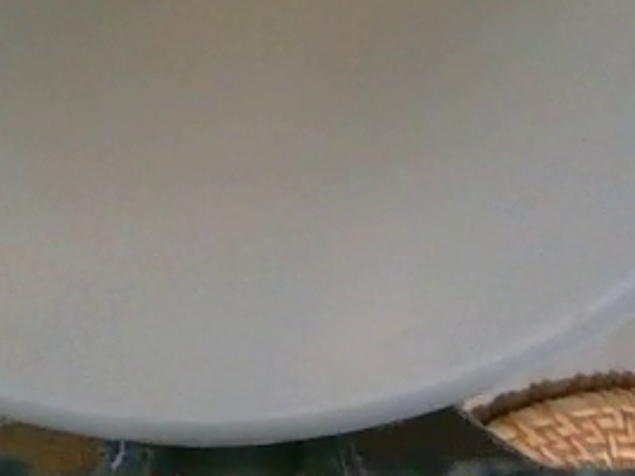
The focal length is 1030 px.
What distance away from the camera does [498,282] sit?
3.46 inches

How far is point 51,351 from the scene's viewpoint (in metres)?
0.086

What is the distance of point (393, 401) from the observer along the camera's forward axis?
8.5 centimetres

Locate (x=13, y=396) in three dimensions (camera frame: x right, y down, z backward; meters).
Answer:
(-0.025, 0.013, -0.085)

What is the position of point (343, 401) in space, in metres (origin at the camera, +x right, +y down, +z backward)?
(0.002, 0.014, -0.088)

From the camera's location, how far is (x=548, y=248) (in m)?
0.088

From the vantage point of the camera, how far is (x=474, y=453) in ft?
0.280

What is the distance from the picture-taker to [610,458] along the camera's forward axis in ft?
0.871

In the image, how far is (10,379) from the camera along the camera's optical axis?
0.085m

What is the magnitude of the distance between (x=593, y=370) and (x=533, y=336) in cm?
18.2

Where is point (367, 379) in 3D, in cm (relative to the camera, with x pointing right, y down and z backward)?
(0.4, 1.1, -8.5)

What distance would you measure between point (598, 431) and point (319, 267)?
190 millimetres

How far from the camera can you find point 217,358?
0.283 ft

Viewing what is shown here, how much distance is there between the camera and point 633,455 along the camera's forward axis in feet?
0.877

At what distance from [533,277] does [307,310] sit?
19 millimetres
